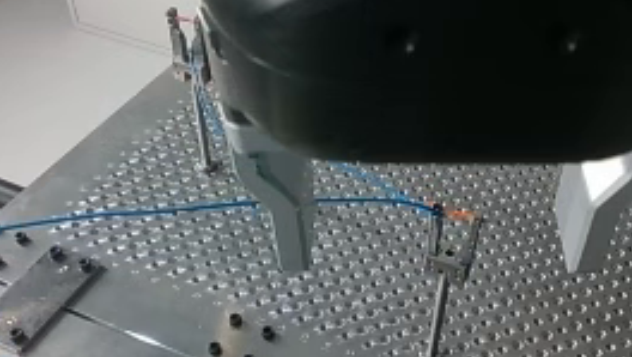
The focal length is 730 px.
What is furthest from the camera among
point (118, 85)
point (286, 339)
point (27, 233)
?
point (118, 85)

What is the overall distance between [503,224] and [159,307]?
321 millimetres

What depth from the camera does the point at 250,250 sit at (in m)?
0.655

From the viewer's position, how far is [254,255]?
25.64 inches

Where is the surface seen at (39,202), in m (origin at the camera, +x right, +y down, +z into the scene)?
(-0.254, 0.023, 0.701)

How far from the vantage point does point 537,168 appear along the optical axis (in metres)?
0.739

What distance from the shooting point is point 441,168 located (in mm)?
738

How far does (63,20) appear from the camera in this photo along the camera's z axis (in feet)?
7.567

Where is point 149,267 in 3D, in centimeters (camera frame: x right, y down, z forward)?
(-14.2, 7.7, 64.1)

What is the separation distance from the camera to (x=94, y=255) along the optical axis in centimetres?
65.2

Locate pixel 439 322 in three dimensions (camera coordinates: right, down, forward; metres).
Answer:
(0.092, 0.107, 0.533)

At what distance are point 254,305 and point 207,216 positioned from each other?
0.385 ft

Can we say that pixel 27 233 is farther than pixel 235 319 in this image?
Yes

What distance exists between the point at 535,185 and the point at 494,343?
207 mm

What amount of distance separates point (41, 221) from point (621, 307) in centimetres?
50.3

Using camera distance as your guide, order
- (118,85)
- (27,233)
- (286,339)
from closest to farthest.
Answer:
(286,339) → (27,233) → (118,85)

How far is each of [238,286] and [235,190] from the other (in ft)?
0.398

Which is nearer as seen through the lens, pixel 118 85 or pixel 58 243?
pixel 58 243

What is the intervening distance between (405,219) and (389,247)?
0.042 meters

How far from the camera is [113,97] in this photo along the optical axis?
2018 millimetres

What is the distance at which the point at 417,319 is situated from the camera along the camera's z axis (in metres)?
0.595

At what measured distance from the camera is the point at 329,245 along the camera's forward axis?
65.9cm

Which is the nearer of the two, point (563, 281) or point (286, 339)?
point (286, 339)
